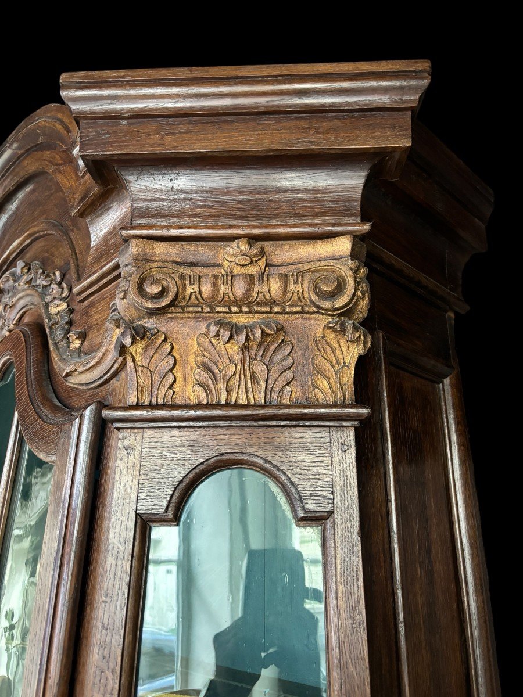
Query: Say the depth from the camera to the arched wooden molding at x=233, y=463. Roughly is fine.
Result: 88 cm.
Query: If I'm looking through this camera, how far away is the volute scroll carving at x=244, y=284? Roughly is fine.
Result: 92 cm.
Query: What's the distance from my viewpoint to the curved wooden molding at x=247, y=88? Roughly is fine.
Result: 91 cm.
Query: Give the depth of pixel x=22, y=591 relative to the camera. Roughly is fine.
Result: 99 cm.
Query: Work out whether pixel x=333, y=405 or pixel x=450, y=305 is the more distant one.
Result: Pixel x=450, y=305.
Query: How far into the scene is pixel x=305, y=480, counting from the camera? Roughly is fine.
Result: 87 cm.
